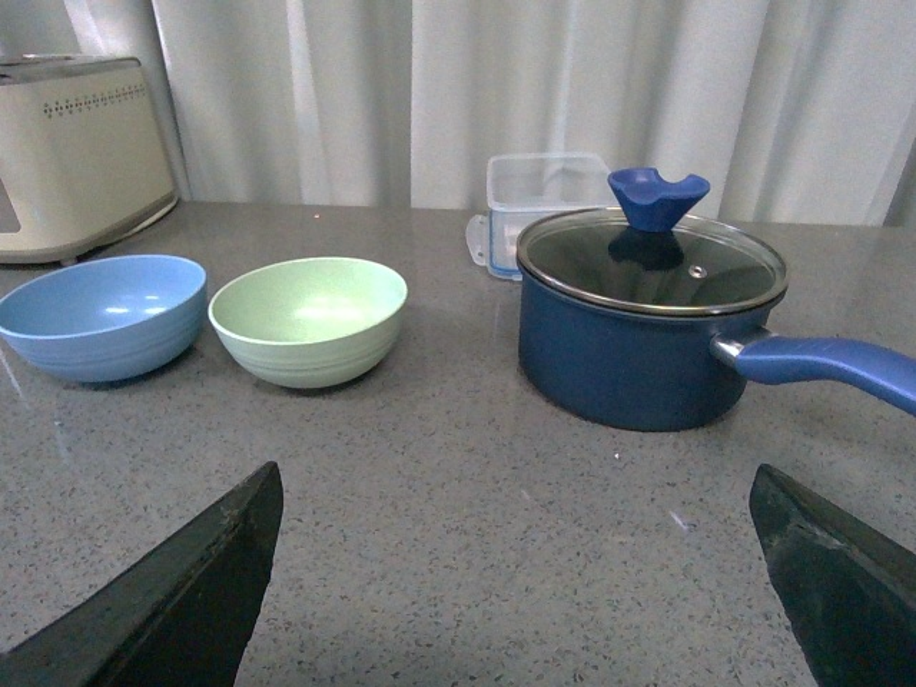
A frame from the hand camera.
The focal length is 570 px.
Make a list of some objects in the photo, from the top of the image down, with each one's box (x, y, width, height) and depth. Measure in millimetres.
- beige toaster: [0, 56, 177, 207], 576 mm
- clear plastic container: [467, 153, 148, 128], 725 mm
- blue pot: [518, 209, 398, 222], 313 mm
- light blue bowl: [0, 255, 206, 127], 439 mm
- light green bowl: [208, 258, 200, 130], 442 mm

